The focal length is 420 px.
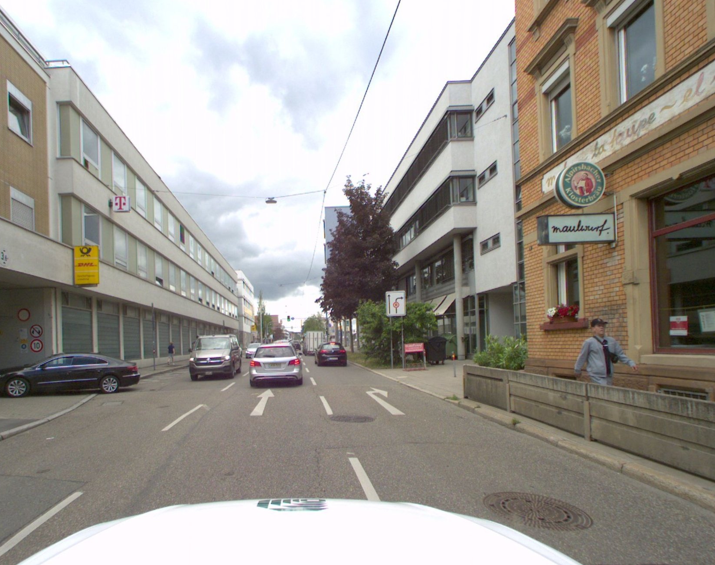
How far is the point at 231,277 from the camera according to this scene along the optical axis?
211 feet

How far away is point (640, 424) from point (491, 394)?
3.70 meters

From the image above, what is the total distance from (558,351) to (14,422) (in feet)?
38.7

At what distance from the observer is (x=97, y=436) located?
6.43 m

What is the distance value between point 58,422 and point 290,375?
268 inches

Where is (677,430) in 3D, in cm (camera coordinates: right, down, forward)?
(334, 158, 495)

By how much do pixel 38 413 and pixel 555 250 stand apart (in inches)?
498

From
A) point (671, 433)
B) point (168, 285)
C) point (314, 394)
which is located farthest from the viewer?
point (168, 285)

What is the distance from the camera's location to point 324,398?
34.5 feet

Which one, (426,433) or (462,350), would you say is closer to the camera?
(426,433)

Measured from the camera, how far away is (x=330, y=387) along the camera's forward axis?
13159 mm

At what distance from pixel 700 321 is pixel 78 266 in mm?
19044

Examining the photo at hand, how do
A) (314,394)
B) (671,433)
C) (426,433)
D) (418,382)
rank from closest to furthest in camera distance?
(671,433)
(426,433)
(314,394)
(418,382)

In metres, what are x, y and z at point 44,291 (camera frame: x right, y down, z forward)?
(-13.15, 0.25, 15.88)

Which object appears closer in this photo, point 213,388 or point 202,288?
point 213,388

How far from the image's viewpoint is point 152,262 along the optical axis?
2725 centimetres

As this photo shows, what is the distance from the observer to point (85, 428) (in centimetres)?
712

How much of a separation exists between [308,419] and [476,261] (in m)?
18.6

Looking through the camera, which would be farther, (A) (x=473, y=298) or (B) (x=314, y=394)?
(A) (x=473, y=298)

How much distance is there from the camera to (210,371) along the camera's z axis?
16.9 metres

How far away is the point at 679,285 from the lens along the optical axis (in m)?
11.2

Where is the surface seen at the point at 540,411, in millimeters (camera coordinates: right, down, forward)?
(2968, 2144, 7389)

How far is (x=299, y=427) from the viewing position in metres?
7.00
